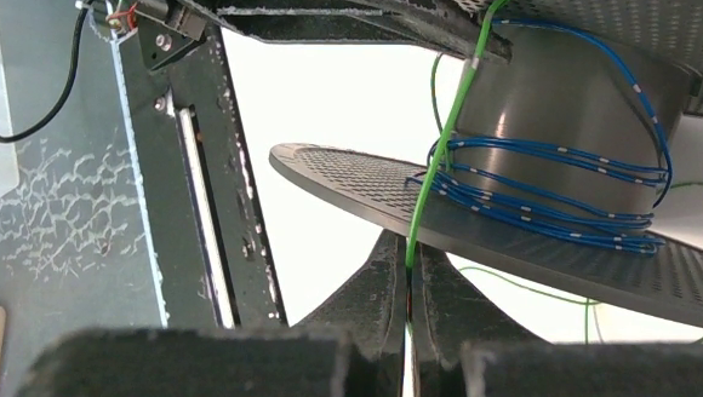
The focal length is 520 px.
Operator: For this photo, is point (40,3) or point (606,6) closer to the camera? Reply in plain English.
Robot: Going with point (606,6).
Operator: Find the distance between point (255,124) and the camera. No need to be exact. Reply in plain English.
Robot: I'd estimate 41 centimeters.
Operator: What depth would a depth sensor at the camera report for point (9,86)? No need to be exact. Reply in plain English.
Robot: Looks like 62 centimeters.
